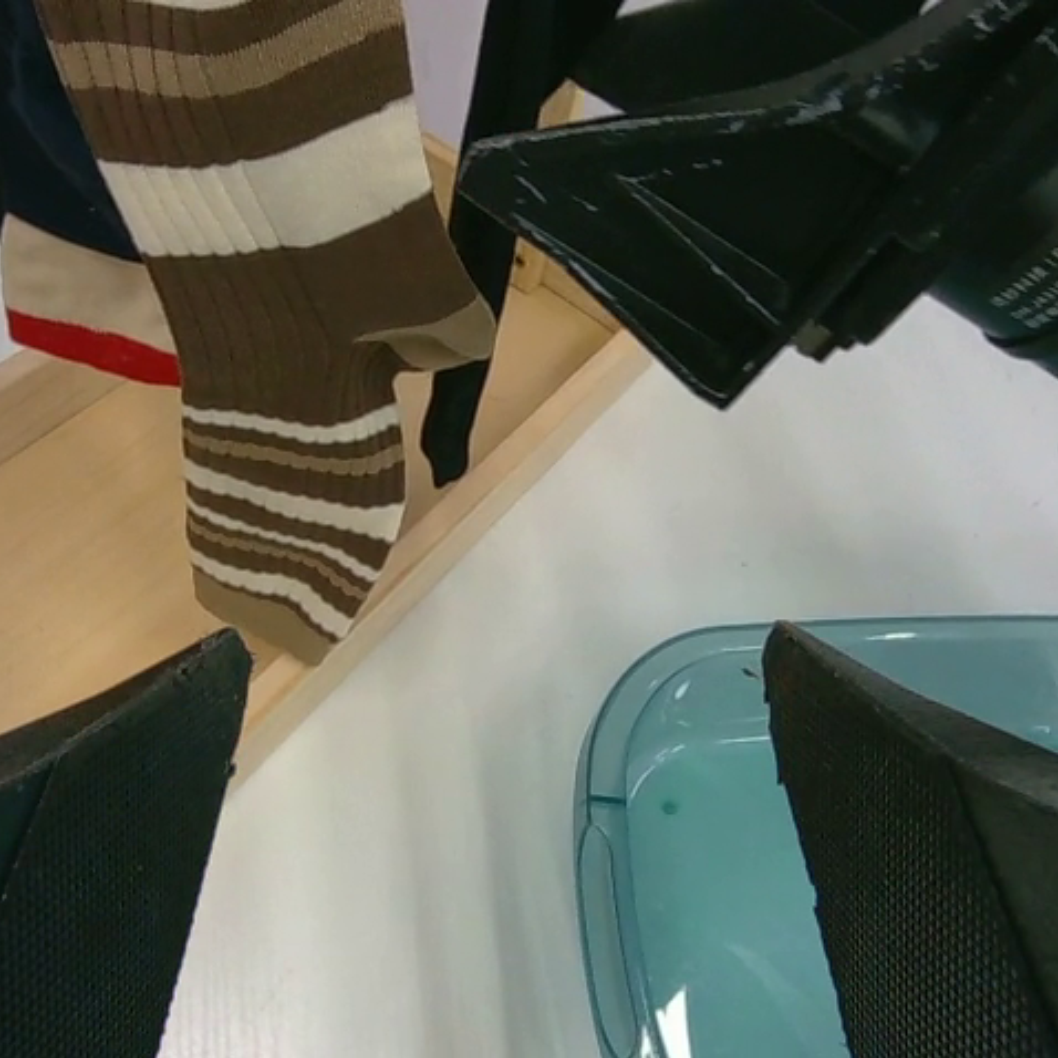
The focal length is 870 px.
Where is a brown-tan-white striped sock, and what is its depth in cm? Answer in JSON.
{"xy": [253, 131], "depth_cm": 17.3}
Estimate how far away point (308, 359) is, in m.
0.233
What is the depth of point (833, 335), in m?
0.202
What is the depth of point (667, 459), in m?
0.552
